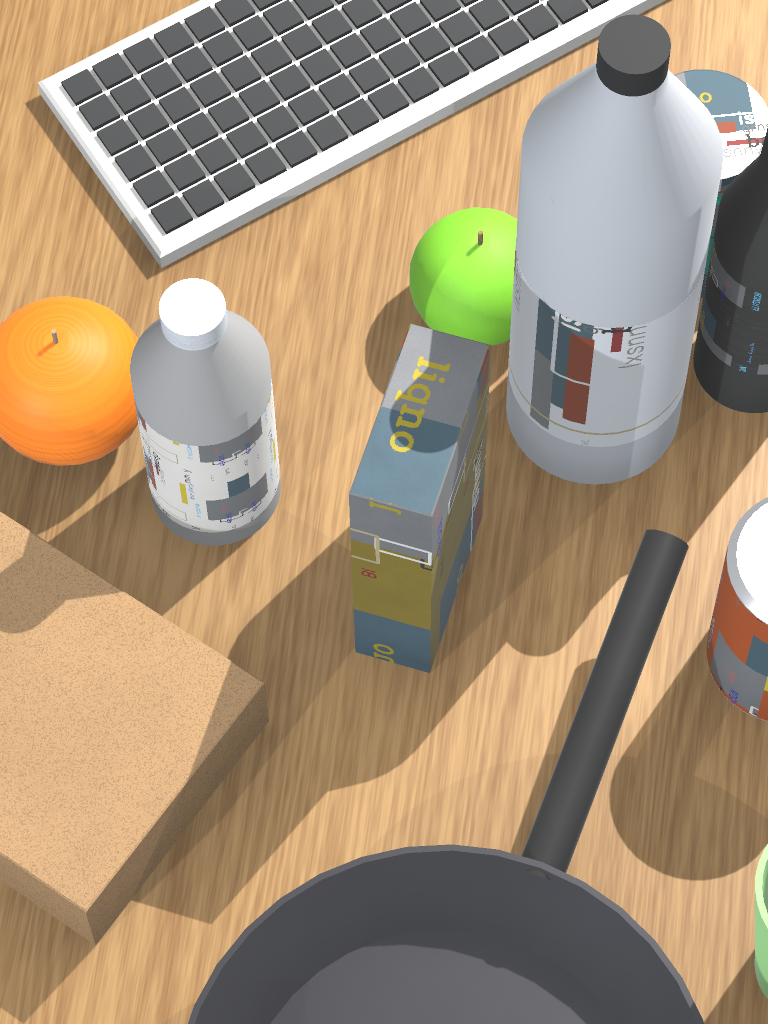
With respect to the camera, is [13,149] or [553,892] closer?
[553,892]

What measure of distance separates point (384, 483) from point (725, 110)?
29.2 cm

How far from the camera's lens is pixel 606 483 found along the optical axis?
146.4 cm

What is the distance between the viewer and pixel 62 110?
5.088 ft

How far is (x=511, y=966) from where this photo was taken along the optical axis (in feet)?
4.420

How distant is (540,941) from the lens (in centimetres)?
134.6

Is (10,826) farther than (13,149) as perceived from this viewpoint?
No

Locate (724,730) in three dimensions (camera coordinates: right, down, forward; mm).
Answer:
(163, 105, 1404)

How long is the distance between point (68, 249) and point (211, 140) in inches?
3.75

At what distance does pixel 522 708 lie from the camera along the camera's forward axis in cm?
141.0

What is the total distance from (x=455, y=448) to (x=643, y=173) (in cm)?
14.6

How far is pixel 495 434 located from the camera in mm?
1477

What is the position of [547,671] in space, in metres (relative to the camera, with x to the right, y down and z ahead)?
(0.079, 0.077, 1.418)

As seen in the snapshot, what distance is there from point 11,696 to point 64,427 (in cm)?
13.8

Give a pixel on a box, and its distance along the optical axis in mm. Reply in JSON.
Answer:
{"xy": [419, 496], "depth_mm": 1270}

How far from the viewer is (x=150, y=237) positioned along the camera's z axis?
1.515m

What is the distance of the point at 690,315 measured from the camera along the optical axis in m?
1.356

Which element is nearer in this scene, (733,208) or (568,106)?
(568,106)
